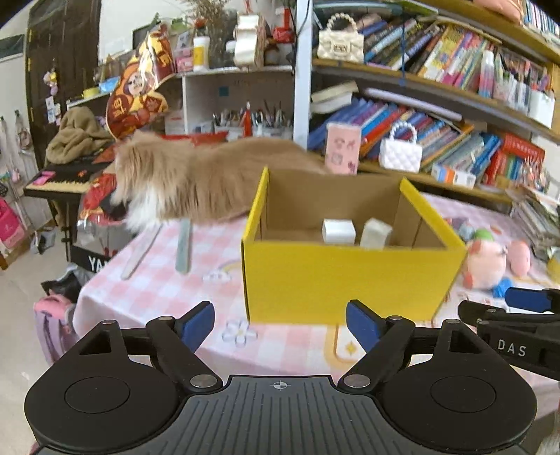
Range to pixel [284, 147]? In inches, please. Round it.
Approximately 22 in
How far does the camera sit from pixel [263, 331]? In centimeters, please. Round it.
Approximately 29 cm
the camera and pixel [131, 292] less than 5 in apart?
No
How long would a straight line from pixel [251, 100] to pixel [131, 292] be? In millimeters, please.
Approximately 802 mm
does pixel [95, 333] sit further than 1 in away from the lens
Yes
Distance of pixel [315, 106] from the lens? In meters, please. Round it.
Approximately 0.66 m
